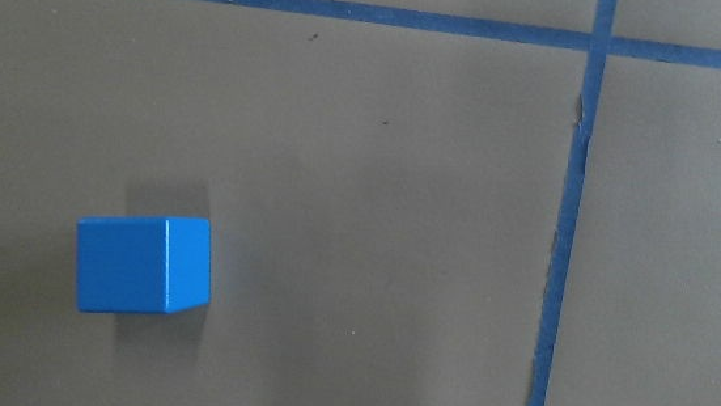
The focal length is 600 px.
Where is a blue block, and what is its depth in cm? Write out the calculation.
Location: (139, 263)
Edges: (143, 218), (143, 312)
Span in pixels = 312 − 218 = 94 px
Physical span ≈ 4.8 cm
Distance from the camera = focal length × physical span ÷ span in pixels = 600 × 4.8 ÷ 94 = 30.6 cm
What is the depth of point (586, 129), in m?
0.334
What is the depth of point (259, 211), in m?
0.353
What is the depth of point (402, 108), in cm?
34.4
